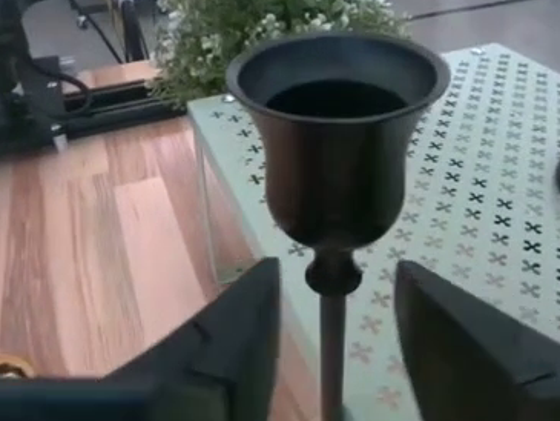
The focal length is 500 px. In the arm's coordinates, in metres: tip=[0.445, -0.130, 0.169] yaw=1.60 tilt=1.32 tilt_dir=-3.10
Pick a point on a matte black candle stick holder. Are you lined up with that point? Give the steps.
Matte black candle stick holder: at (338, 91)
Spot straight below the gripper: (339, 279)
Offset right in the picture ≈ -0.001 m
Offset up in the picture ≈ 0.002 m
Picture right, in the arm's axes = (cos(yaw), sin(yaw)) = (cos(1.60), sin(1.60)) = (-0.029, 1.000)
Picture up, in the arm's axes = (-sin(yaw), cos(yaw)) = (-1.000, -0.029)
Move = offset right · picture right + offset up · picture up = -0.001 · (-0.029, 1.000) + 0.002 · (-1.000, -0.029) = (-0.002, -0.001) m
New position = tip + move = (0.445, -0.130) + (-0.002, -0.001) = (0.443, -0.131) m
Distance to move = √((-0.002)² + (-0.001)²) = 0.002 m
Lined up (within 0.02 m)? 0.002 < 0.02, so yes
